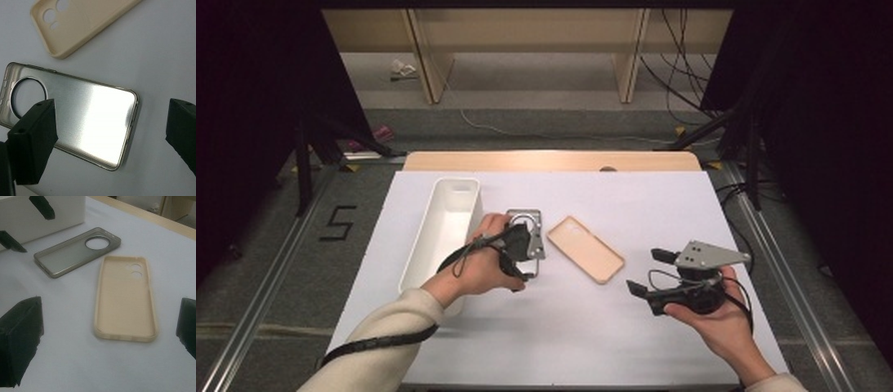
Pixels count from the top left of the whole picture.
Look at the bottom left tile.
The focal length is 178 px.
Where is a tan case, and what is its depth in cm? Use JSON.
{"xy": [127, 297], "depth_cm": 26.8}
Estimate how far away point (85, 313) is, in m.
0.251
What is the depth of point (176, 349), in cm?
21.1
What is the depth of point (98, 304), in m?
0.257
